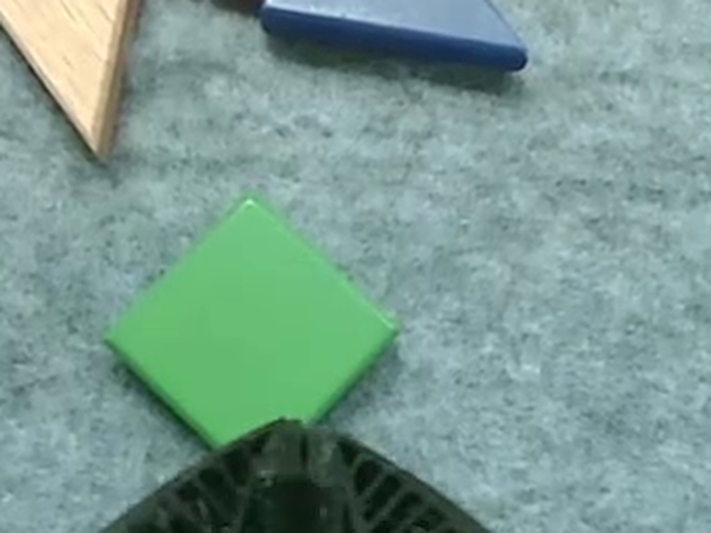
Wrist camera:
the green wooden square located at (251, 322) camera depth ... 16 centimetres.
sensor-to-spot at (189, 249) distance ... 17 centimetres.
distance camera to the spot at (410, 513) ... 11 centimetres.
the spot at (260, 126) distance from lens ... 17 centimetres.
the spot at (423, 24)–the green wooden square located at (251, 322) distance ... 6 centimetres.
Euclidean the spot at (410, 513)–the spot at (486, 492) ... 6 centimetres.
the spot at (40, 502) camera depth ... 16 centimetres.
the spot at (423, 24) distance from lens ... 17 centimetres.
